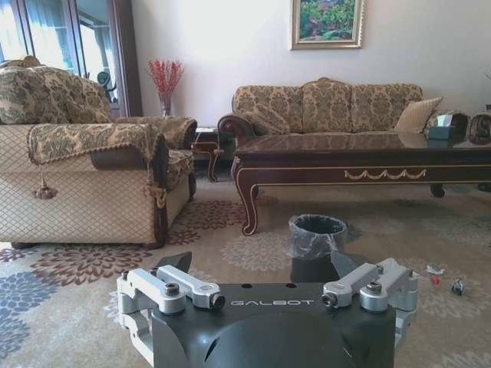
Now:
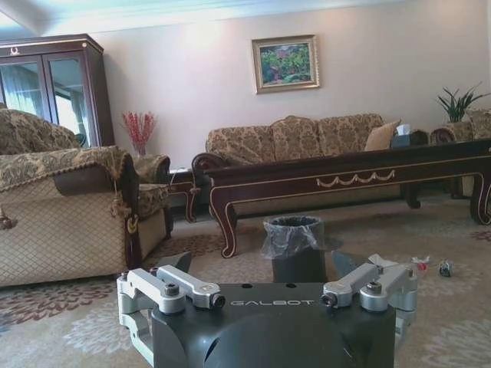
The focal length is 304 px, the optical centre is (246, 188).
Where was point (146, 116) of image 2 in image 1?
[174, 64]
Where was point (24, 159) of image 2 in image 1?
[62, 132]
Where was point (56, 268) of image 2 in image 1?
[91, 233]
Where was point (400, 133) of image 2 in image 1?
[439, 124]
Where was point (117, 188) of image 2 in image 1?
[150, 167]
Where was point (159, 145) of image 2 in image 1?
[185, 95]
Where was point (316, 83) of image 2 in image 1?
[357, 43]
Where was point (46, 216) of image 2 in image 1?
[82, 186]
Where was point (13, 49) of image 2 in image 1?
out of view
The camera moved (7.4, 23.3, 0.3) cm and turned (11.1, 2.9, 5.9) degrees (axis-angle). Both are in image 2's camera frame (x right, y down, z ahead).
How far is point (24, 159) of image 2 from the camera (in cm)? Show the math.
Same point in image 1: (62, 132)
Lens distortion: small
With the camera's turn undone = (62, 132) rotated by (-11.1, -2.9, -5.9) degrees = (41, 211)
Parallax in y = 211 − 159 = 52 px
Pixels from centre = 211 − 188 = 23 px
Depth = (focal length × move down − pixels from centre × move ahead) / parallax = (304 × 23.3 − 23 × 0.3) / 52 = (7083.2 − 6.9) / 52 = 7076.3 / 52 = 136.1 cm
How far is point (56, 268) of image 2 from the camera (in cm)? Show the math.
Same point in image 1: (91, 233)
Lens distortion: small
With the camera's turn undone = (91, 233) rotated by (-11.1, -2.9, -5.9) degrees = (71, 316)
Parallax in y = 316 − 268 = 48 px
Pixels from centre = 316 − 188 = 128 px
Depth = (focal length × move down − pixels from centre × move ahead) / parallax = (304 × 23.3 − 128 × 0.3) / 48 = (7083.2 − 38.4) / 48 = 7044.8 / 48 = 146.8 cm
